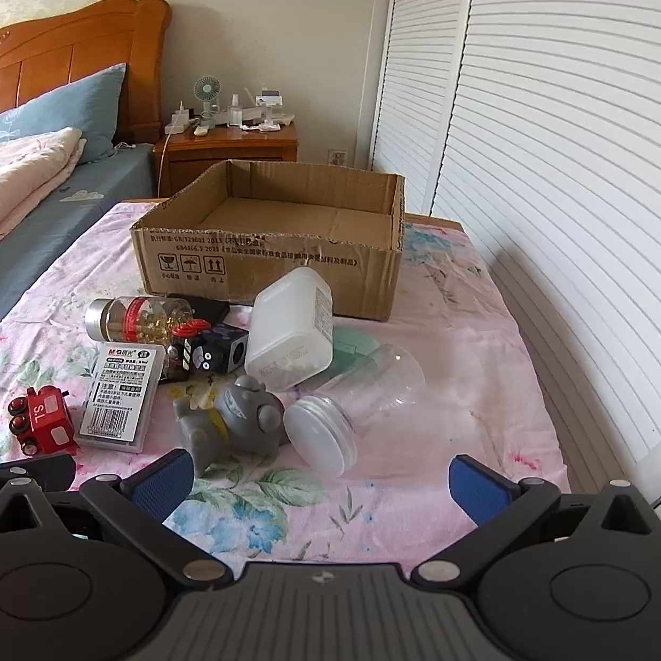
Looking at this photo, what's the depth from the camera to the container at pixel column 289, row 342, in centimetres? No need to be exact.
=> 27 centimetres from the camera.
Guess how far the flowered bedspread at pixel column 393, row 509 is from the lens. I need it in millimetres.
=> The flowered bedspread at pixel column 393, row 509 sits about 236 millimetres away.
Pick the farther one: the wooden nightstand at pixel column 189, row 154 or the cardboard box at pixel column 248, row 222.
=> The wooden nightstand is the farther one.
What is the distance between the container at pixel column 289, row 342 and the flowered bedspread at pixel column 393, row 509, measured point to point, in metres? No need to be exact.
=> Best guess: 0.13 metres.
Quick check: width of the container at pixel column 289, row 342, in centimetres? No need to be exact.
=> 6 centimetres or so.
